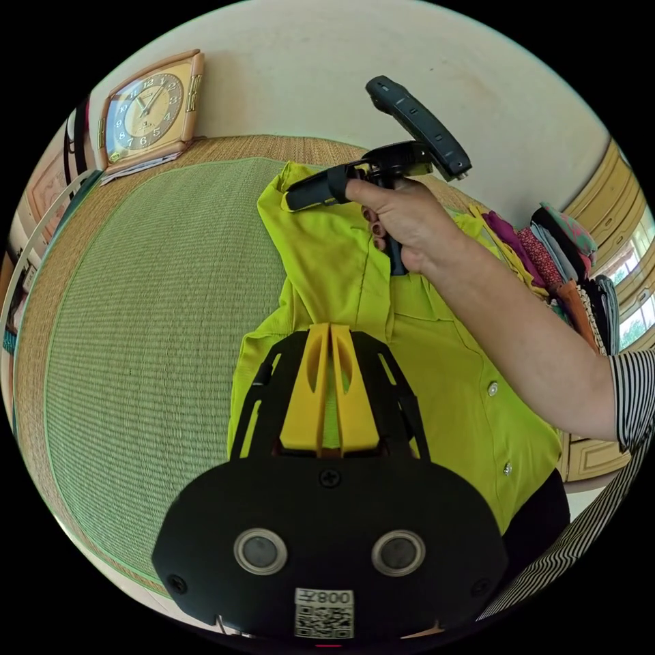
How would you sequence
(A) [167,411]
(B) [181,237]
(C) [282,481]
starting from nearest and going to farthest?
(C) [282,481], (A) [167,411], (B) [181,237]

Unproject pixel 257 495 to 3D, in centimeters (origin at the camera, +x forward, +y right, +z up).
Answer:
(4.1, -2.1, -4.7)

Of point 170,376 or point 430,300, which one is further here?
point 430,300

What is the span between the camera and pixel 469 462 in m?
0.167

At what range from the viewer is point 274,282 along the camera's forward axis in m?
0.210

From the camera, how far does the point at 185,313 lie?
17.2 centimetres

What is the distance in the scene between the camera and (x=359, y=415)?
0.070 meters

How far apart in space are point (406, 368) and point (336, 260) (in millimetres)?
145

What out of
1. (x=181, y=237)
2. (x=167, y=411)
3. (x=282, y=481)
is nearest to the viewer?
(x=282, y=481)

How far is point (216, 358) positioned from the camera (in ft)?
0.541

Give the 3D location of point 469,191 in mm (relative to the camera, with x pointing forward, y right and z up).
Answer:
(611, 662, 671)

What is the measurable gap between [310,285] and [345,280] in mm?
41

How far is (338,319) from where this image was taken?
18.8 cm

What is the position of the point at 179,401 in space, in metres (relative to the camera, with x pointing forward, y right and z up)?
(0.140, -0.141, -0.065)

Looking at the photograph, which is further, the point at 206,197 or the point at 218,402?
the point at 206,197

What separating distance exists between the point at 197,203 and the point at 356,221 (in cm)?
27.0

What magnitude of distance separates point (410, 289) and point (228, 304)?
0.227 metres

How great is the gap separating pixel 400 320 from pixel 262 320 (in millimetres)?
157

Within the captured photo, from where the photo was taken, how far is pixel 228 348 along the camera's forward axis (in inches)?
6.74

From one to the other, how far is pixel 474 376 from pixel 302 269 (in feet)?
0.857

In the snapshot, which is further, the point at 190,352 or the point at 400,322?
the point at 400,322

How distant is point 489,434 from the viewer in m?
0.186

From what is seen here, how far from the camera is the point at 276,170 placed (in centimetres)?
30.8
